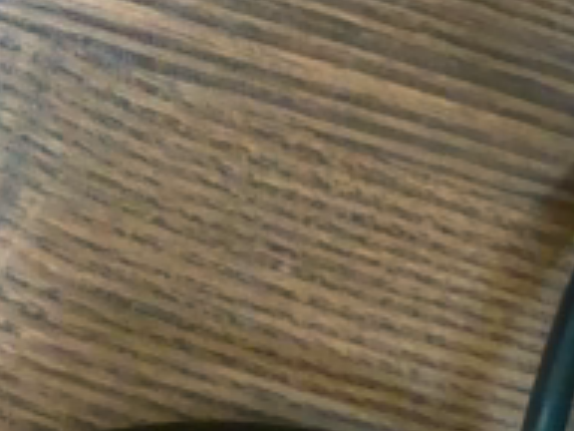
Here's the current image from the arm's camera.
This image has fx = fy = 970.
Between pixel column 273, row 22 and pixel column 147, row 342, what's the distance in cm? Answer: about 3.3 centimeters
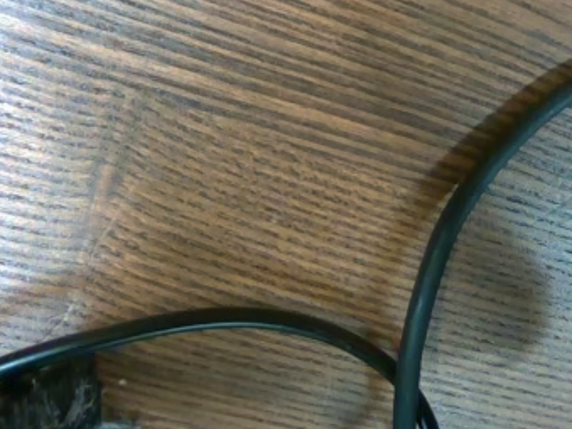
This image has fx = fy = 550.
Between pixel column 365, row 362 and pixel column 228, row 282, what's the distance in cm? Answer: about 3.0 centimeters
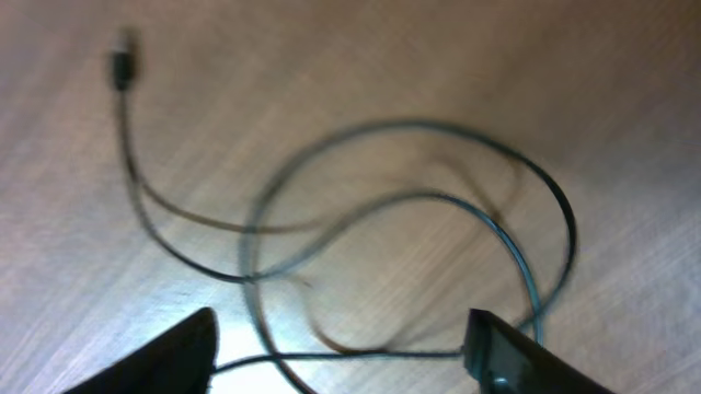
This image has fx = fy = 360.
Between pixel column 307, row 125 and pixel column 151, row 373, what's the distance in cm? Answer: about 14.3 centimeters
